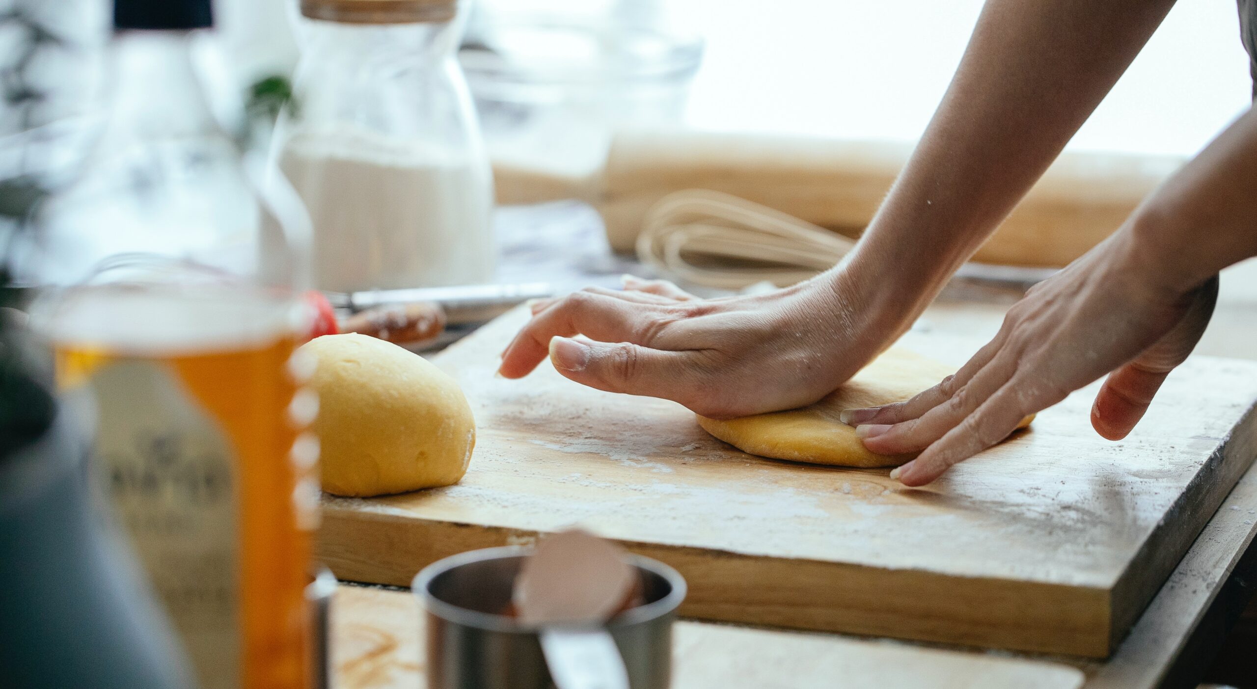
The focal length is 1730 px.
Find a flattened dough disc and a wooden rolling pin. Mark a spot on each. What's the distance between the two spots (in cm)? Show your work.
Flattened dough disc: pixel (825, 423), depth ≈ 71.1 cm
Wooden rolling pin: pixel (842, 186), depth ≈ 107.4 cm
Difference across the image ≈ 14.0 cm
Depth difference = 107.4 − 71.1 = 36.3 cm
Straight-line distance = √(difference across the image² + depth difference²) = √(14.0² + 36.3²) = 38.9 cm
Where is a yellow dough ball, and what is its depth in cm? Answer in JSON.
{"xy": [386, 417], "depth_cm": 64.0}
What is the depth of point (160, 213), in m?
0.46
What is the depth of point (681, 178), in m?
1.11
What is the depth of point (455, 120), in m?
0.92
